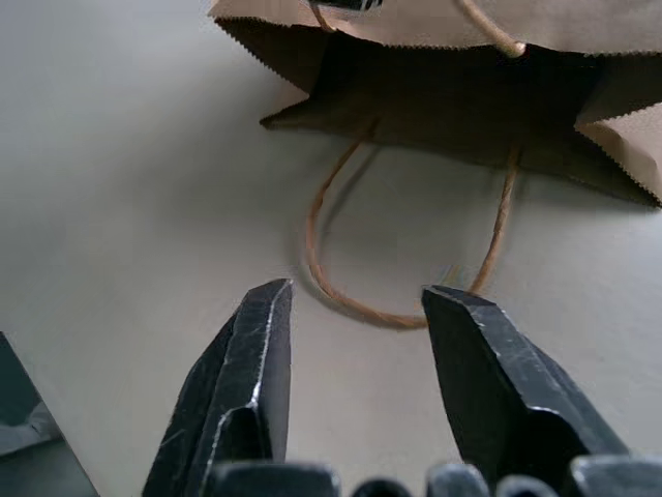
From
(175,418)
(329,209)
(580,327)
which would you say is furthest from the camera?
(329,209)

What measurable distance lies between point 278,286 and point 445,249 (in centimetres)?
10.0

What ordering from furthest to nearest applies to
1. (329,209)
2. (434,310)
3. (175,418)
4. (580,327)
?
1. (329,209)
2. (580,327)
3. (434,310)
4. (175,418)

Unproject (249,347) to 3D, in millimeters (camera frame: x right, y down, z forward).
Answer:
(-13, 16, 68)

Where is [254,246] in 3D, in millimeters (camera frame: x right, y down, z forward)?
(-32, -1, 186)

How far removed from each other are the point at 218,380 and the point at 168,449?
0.011m

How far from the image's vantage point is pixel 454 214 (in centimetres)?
17.5

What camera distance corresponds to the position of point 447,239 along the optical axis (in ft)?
0.553

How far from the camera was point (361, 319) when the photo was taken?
0.154 m

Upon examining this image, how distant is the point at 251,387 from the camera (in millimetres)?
61

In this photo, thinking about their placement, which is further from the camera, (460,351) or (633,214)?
(633,214)

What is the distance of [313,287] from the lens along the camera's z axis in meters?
0.168

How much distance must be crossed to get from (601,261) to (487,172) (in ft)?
0.193

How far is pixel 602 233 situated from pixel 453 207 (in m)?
0.057

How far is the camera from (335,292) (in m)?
0.163

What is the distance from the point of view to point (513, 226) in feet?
0.543

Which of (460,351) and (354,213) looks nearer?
(460,351)

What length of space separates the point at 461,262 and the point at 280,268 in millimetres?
74

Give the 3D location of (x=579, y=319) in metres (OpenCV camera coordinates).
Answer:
(0.088, 0.025, 0.140)

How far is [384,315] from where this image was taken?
0.501ft

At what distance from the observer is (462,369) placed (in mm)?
76

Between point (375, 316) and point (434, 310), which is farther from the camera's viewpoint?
point (375, 316)

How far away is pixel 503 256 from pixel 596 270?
32 millimetres
